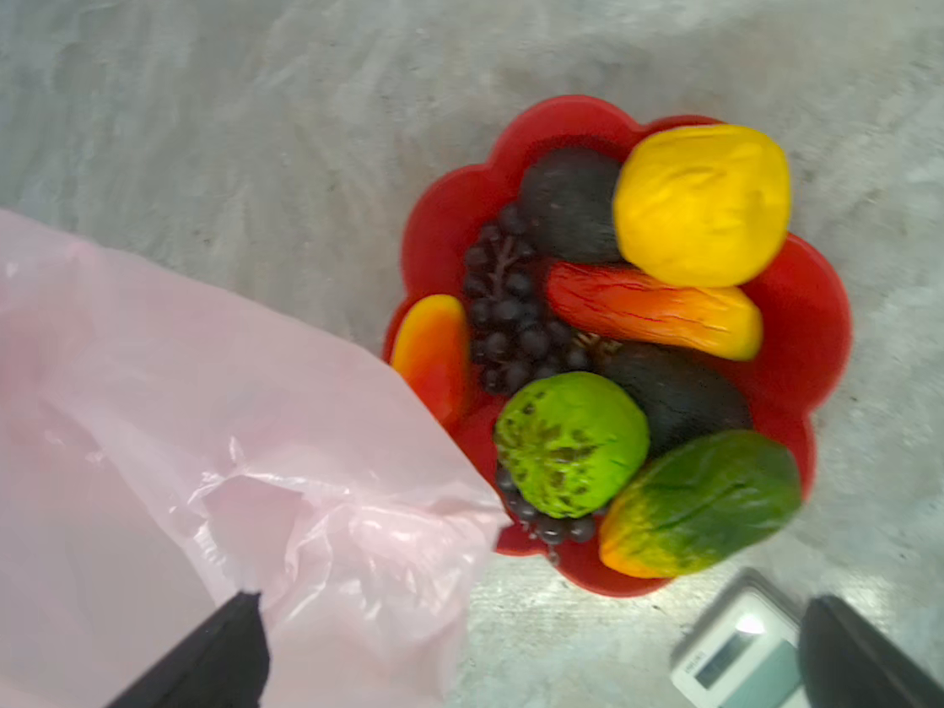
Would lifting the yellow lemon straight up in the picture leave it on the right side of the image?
Yes.
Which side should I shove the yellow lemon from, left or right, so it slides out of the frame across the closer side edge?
Left.
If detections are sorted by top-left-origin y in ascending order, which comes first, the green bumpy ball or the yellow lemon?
The yellow lemon.
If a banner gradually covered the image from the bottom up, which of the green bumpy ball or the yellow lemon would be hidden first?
The green bumpy ball.
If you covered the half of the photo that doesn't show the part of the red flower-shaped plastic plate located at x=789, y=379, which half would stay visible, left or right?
Right.
